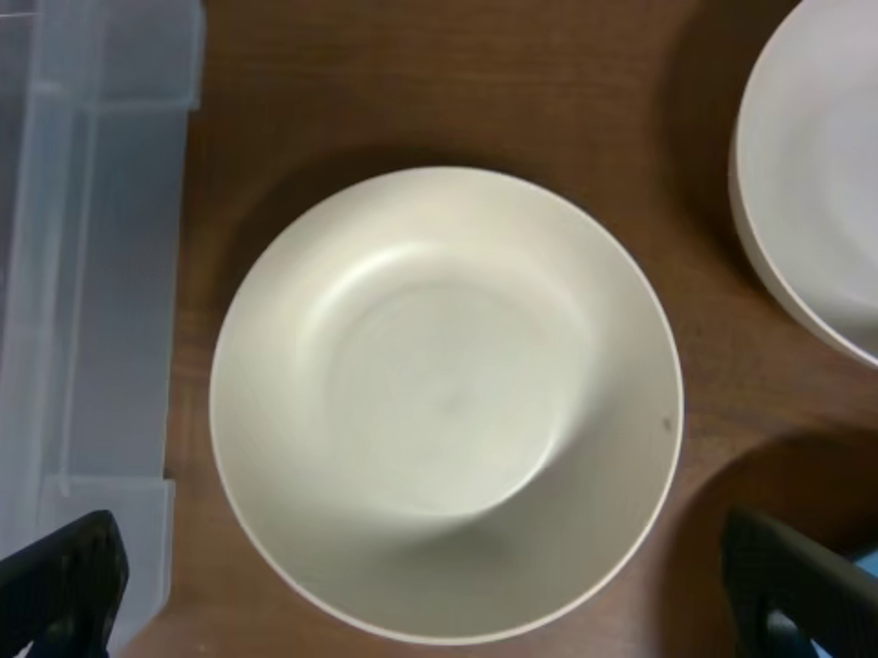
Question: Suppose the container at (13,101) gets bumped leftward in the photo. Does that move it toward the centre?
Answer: No.

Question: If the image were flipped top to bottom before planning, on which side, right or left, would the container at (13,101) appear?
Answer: Left.

